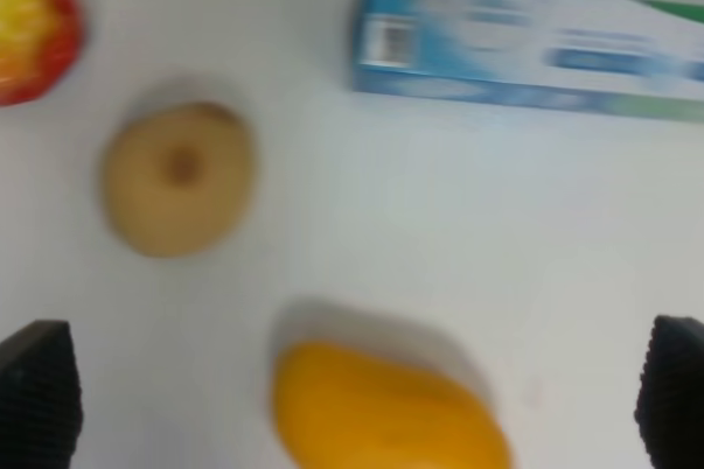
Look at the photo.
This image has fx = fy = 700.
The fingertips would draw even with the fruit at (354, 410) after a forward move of 0.132 m.
